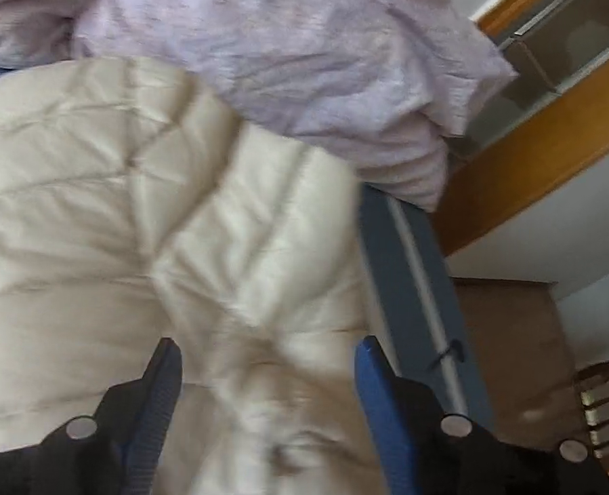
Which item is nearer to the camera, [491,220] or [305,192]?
[305,192]

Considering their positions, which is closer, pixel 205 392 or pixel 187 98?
pixel 205 392

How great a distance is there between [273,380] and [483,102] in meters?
0.608

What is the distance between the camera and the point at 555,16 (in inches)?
37.71

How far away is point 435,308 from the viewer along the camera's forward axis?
0.582m

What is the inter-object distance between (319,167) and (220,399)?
12.4 cm

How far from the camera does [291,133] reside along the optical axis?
473mm

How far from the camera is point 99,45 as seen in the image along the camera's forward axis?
0.334 m

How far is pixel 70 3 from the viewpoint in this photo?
301 mm

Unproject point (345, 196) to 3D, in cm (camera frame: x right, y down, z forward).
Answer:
(2.1, -2.6, 21.5)

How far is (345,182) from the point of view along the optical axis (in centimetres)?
21.6

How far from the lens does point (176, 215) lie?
197mm

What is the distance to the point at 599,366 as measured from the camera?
3553 mm

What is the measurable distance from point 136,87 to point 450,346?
0.520 meters

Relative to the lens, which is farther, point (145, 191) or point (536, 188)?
point (536, 188)

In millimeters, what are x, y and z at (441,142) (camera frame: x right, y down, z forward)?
(218, -164, 625)

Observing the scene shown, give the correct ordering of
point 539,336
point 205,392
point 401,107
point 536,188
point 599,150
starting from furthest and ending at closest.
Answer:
point 539,336
point 536,188
point 599,150
point 401,107
point 205,392

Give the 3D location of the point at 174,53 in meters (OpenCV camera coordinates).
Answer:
(-0.123, -0.190, 0.362)

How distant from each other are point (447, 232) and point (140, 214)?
1.693m

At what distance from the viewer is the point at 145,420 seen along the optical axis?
0.262 feet

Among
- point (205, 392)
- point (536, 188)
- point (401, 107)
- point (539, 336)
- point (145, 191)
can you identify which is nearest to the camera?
point (205, 392)

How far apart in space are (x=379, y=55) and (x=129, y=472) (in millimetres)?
441

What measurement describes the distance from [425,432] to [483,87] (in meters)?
0.616
